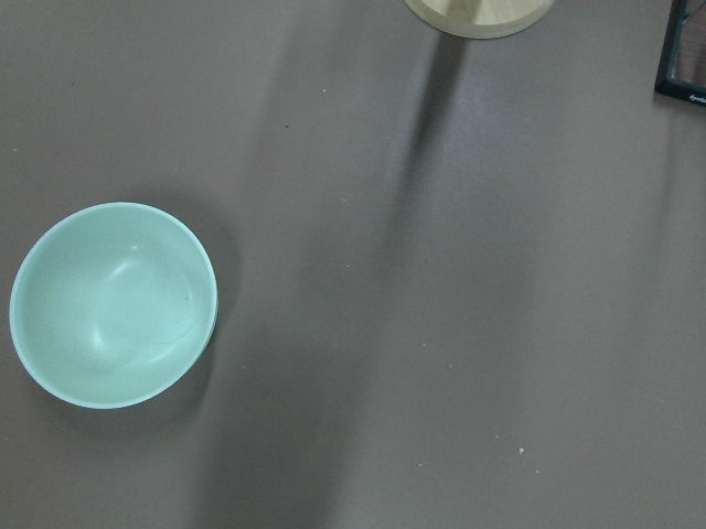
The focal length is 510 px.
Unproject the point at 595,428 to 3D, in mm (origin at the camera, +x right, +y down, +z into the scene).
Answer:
(175, 120, 370)

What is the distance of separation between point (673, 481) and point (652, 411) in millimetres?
49

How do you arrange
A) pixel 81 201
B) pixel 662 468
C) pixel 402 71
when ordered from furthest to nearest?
pixel 402 71 > pixel 81 201 > pixel 662 468

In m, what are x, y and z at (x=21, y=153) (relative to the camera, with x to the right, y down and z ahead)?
(-0.266, -0.088, 0.407)

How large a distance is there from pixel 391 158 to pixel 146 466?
29.4cm

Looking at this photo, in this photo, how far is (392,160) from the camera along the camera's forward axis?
1.344ft

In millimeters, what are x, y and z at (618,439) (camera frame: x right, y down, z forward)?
(191, 128, 368)

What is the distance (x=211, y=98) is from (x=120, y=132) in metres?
0.077

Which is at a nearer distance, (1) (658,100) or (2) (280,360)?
(2) (280,360)

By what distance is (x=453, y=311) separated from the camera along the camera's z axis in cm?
38.6

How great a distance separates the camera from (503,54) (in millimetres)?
430

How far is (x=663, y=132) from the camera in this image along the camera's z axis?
416 millimetres

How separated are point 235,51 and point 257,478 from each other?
33.9 cm

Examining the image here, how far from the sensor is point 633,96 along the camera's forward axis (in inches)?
16.64

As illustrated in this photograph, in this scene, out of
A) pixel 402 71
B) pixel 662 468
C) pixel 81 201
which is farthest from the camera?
pixel 402 71

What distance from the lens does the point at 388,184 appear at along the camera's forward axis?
40.6 cm

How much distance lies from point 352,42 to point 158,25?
0.542 feet

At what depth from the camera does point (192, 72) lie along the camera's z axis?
423 mm

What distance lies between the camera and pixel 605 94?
42.3 cm

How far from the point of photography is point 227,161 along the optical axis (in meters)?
0.408

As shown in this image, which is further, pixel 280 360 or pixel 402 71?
pixel 402 71

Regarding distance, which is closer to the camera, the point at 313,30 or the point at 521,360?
the point at 521,360

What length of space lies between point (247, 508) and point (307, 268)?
0.577 ft
